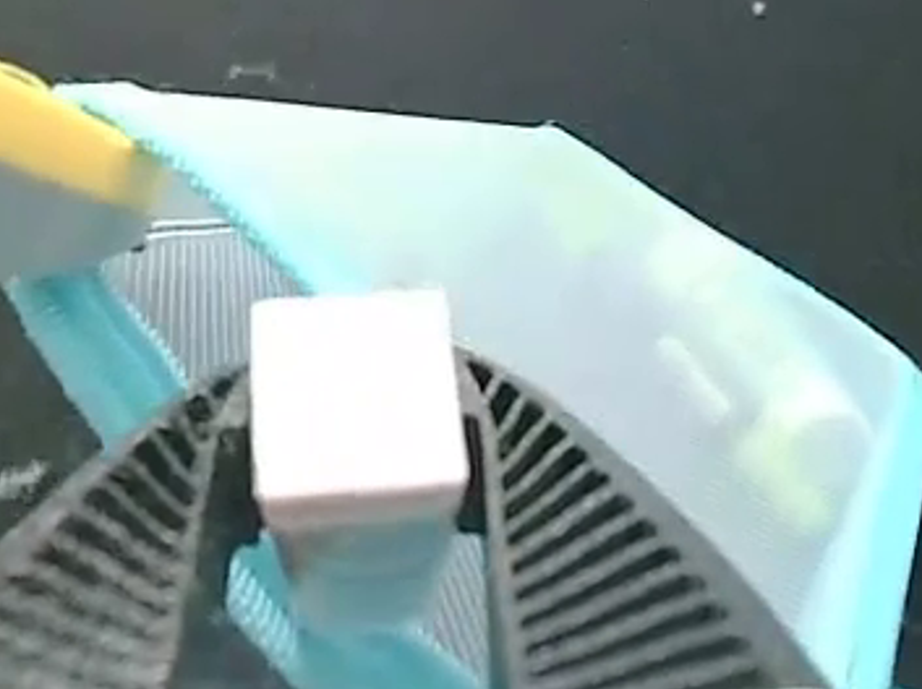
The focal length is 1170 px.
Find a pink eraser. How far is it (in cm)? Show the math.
Position in the image: (361, 408)
Edge pixels: (255, 472), (466, 458)
Size in the image = √((466 - 255)² + (472 - 458)²) = 211 px
True size ≈ 2.0 cm
Distance = focal length · true size / size in the image = 1170 · 2.0 / 211 = 11.1 cm
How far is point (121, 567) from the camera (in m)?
0.10
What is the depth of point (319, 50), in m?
0.42
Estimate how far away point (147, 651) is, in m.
0.09
